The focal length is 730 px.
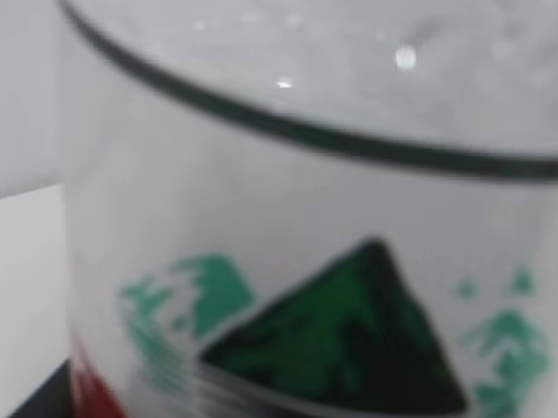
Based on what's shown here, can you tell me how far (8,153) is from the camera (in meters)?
0.328

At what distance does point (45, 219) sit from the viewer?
12.65 inches

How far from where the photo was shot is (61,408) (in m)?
0.098

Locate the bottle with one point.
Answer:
[345, 167]

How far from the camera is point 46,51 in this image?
314 millimetres

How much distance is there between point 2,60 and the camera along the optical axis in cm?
30.6

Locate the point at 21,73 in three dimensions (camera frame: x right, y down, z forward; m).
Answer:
(-0.111, -0.058, 0.313)

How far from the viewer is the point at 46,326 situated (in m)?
0.263

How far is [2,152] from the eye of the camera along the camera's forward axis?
0.327 m

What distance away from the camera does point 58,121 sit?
311 mm
